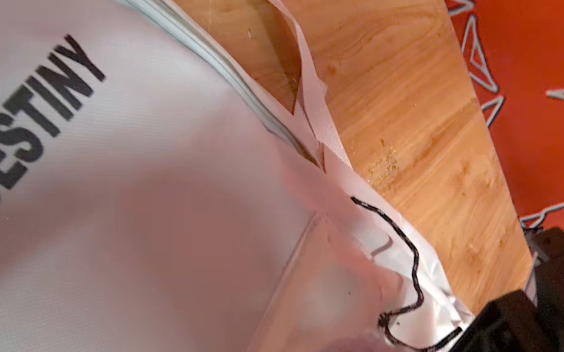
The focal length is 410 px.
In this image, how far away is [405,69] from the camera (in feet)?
1.429

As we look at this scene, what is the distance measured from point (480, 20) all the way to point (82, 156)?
1.861 feet

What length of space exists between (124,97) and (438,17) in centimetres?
41.4

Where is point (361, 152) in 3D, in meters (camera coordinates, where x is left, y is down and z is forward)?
(-0.073, -0.018, 0.362)

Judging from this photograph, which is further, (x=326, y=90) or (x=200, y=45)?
(x=326, y=90)

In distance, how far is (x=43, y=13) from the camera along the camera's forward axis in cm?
22.1

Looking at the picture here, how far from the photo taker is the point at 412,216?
1.287ft

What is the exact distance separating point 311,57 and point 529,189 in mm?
479

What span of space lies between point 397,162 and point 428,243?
0.283 feet

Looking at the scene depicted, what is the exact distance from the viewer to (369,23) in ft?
1.337

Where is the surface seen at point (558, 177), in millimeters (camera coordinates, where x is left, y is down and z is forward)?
(-433, 0, 579)

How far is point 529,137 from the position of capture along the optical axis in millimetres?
589

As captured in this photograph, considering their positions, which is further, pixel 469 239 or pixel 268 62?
pixel 469 239

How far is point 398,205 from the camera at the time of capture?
38.1cm

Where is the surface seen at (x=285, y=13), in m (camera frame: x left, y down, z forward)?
(-0.006, -0.114, 0.335)

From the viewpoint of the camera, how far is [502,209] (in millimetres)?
534

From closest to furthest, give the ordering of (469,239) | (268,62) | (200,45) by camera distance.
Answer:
(200,45), (268,62), (469,239)

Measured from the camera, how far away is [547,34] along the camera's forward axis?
1.735 ft

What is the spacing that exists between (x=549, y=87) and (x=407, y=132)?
0.971 ft

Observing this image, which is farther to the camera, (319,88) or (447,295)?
(447,295)

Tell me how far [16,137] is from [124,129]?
4.4 centimetres

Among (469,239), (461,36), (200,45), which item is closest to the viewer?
(200,45)

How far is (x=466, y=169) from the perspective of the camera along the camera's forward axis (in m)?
0.484
